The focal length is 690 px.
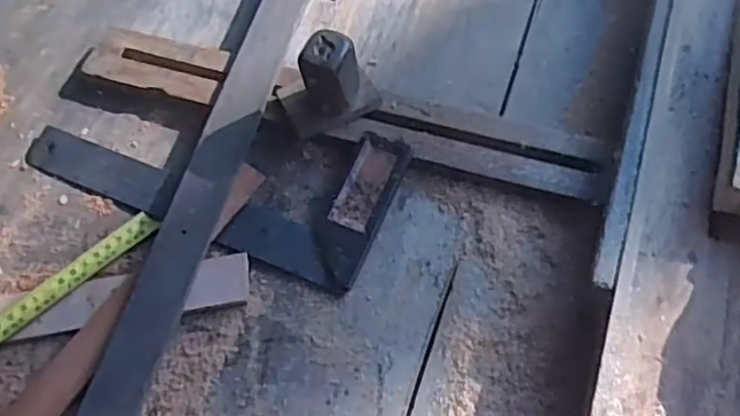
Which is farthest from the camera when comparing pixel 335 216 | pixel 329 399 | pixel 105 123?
pixel 105 123

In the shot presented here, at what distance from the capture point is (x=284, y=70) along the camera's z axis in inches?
22.81

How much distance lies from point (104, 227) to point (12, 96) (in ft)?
0.604

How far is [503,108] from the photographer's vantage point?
1.860 feet

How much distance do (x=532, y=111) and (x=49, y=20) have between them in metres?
0.469

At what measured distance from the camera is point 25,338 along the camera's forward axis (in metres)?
0.500

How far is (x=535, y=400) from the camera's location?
0.447 m

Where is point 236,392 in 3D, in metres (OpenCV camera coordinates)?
(-0.089, 0.123, 0.473)

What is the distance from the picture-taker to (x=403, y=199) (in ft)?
1.743

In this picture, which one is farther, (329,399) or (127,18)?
(127,18)

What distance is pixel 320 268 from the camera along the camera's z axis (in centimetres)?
50.5

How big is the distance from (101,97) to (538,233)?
1.288 ft

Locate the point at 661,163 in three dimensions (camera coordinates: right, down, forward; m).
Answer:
(0.223, -0.034, 0.528)

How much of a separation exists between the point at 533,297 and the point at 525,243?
0.042m

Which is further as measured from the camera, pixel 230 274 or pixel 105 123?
pixel 105 123

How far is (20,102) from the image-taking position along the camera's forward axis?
0.622 m

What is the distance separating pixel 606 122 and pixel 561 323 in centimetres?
17.4

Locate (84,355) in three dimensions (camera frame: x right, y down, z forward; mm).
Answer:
(-194, 100, 479)

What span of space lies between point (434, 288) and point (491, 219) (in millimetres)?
68

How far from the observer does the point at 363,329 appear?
486 millimetres

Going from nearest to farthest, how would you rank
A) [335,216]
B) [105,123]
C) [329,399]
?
[329,399]
[335,216]
[105,123]

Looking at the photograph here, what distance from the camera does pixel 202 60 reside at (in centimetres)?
60.8

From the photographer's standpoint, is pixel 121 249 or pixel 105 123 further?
pixel 105 123
